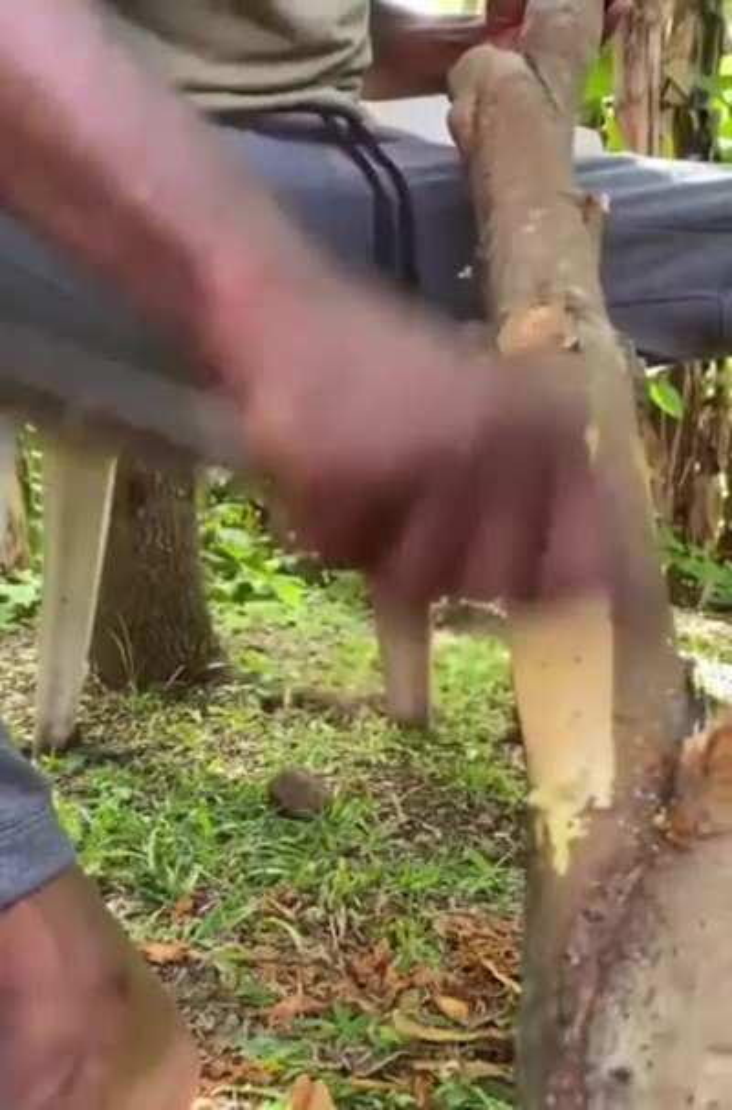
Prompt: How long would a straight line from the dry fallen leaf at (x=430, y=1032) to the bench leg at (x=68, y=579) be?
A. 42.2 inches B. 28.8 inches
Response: B

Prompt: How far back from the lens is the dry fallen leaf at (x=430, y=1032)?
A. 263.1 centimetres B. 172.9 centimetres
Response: A

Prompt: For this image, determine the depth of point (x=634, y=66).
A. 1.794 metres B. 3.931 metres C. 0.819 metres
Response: B

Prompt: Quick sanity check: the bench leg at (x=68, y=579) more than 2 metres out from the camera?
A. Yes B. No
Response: A

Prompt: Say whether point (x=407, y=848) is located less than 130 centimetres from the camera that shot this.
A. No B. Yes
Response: A

